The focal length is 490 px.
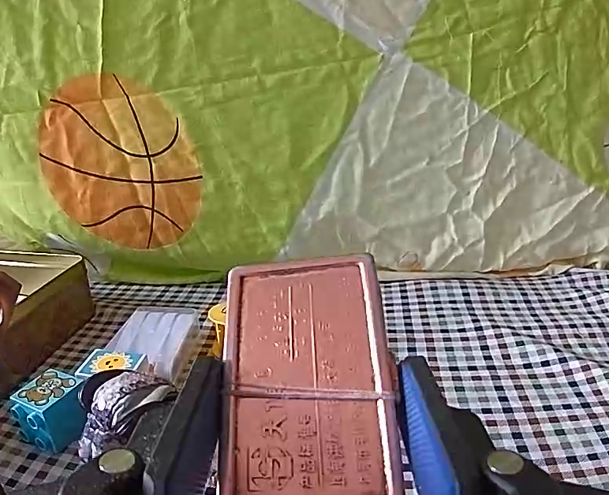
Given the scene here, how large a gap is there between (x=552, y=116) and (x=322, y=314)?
14.61 inches

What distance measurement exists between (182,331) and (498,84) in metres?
0.327

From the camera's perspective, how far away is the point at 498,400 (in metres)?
0.274

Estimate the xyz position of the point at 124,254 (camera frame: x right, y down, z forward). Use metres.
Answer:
(-0.167, 0.007, 0.428)

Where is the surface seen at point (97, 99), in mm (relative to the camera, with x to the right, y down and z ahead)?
(-177, -126, 373)

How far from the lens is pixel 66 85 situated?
36.7 centimetres

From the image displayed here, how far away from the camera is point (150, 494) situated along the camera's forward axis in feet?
0.233

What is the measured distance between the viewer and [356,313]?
122 mm

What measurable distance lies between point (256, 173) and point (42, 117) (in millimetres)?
202

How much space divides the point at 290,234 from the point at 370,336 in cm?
30.4

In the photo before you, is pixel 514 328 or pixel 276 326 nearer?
pixel 276 326

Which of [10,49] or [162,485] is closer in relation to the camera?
[162,485]

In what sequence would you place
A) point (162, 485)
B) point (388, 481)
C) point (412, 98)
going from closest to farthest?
point (162, 485) < point (388, 481) < point (412, 98)

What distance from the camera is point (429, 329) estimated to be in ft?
1.186

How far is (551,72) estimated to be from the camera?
0.377m

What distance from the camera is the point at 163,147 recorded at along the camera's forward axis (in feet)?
1.274

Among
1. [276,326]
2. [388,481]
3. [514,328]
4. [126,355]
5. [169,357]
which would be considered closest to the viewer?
[388,481]

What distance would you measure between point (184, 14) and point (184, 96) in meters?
0.070

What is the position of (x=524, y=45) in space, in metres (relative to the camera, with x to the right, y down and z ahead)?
(0.194, -0.178, 0.370)

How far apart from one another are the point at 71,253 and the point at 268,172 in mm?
217

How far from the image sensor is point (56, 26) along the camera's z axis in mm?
350

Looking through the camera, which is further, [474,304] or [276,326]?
[474,304]

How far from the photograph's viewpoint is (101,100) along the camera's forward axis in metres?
0.374
